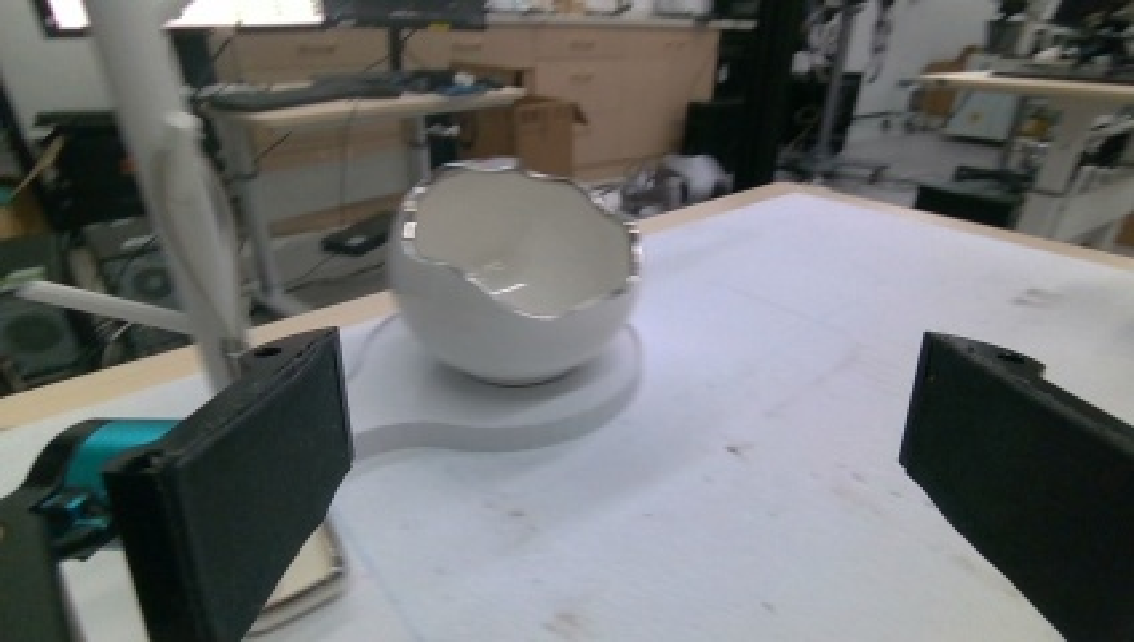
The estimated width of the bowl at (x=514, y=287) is 124 mm.
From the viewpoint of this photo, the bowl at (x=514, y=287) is 357 mm away.
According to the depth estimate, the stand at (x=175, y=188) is 197 mm from the camera.
